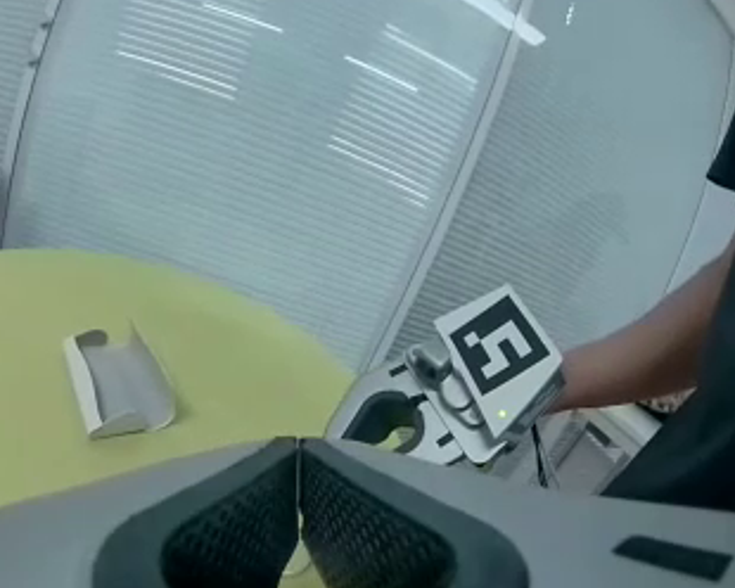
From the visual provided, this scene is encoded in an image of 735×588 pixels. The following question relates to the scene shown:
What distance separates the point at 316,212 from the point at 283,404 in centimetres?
49.5

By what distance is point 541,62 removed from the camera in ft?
2.800

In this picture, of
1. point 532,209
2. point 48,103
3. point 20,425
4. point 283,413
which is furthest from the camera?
point 532,209

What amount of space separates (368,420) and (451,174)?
2.530 feet

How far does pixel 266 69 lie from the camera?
2.286ft

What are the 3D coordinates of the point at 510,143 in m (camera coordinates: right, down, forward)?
(0.396, -0.394, 0.906)

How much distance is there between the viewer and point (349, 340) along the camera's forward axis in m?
0.987

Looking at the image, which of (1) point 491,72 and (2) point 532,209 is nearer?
(1) point 491,72

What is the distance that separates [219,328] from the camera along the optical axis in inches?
24.15

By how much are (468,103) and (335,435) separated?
34.45 inches

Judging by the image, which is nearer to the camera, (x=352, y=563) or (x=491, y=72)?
(x=352, y=563)

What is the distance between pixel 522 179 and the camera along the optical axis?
3.113 ft

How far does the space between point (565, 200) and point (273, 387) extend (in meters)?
0.969

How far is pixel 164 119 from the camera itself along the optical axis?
2.202 ft

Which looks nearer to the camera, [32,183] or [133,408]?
[133,408]

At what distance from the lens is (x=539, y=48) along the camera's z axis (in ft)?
2.750

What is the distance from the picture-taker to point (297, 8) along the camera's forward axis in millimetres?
663

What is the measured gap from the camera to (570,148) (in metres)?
0.960

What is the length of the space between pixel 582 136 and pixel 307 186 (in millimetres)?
825

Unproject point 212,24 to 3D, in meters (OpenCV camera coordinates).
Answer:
(-0.329, -0.612, 0.625)

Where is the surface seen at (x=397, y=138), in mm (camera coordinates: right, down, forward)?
(81, -377, 833)

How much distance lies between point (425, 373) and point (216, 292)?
24.01 inches

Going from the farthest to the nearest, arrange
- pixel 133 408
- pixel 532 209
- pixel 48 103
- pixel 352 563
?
pixel 532 209
pixel 48 103
pixel 133 408
pixel 352 563
